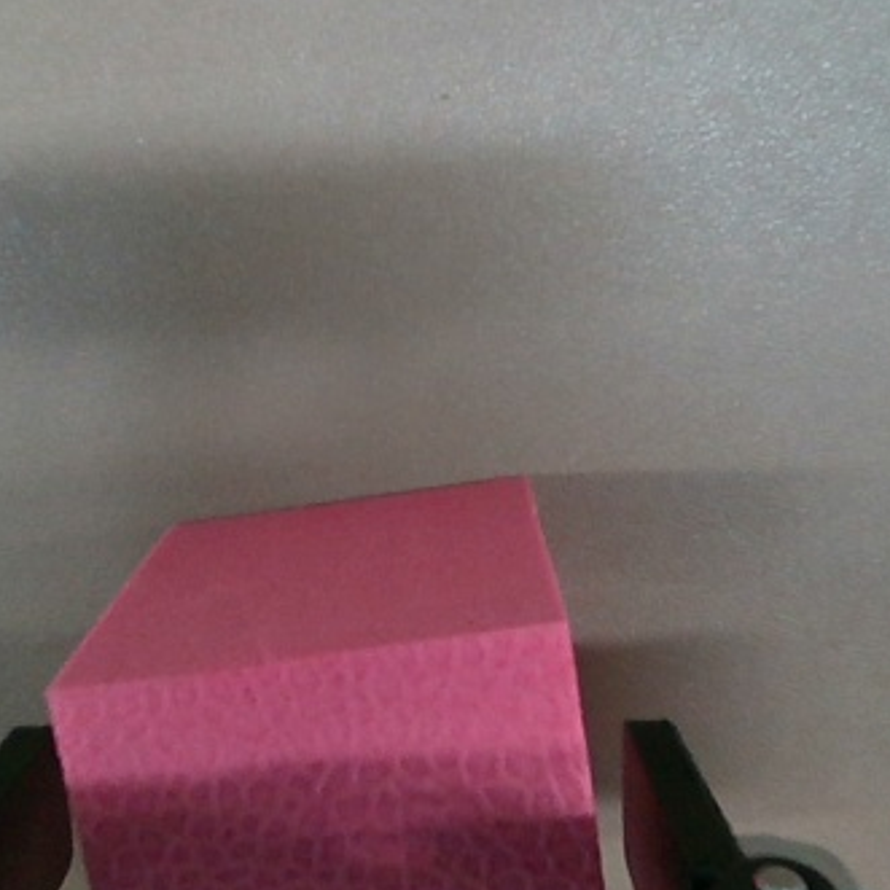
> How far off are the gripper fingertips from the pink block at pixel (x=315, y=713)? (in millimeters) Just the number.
50
